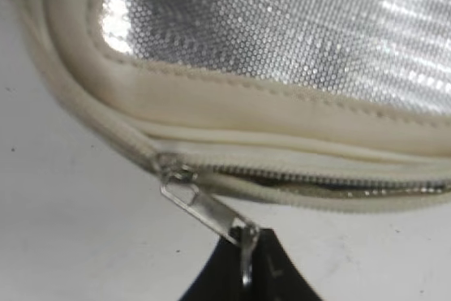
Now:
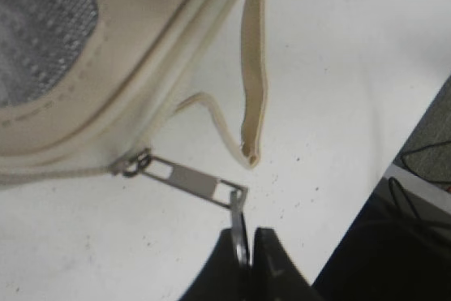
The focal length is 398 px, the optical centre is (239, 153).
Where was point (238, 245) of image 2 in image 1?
on the gripper
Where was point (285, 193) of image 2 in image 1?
out of view
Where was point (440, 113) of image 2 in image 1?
out of view
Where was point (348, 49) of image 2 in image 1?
out of view
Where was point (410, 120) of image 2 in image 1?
out of view
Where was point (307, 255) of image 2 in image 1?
out of view
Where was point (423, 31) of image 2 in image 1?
out of view
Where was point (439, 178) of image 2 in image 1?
out of view
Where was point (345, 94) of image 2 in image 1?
out of view
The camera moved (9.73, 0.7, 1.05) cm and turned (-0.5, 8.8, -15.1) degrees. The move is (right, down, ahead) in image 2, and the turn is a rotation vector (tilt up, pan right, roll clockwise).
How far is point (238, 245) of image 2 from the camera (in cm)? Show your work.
Same point in image 1: it moves with the camera, so can't triangulate
Estimated depth ≈ 10.5 cm
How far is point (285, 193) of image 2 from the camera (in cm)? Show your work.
Same point in image 1: out of view, so can't triangulate
Estimated depth ≈ 27.0 cm
